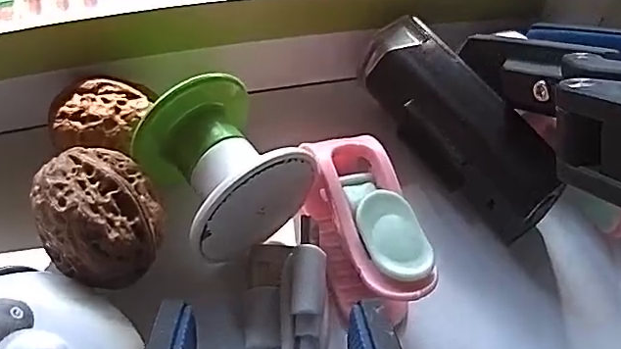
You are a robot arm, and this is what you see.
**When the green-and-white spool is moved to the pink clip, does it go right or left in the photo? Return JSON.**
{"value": "right"}

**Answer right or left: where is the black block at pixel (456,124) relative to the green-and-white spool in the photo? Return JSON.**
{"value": "right"}

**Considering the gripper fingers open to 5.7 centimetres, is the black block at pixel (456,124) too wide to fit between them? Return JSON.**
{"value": false}

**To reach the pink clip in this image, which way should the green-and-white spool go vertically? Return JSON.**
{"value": "down"}

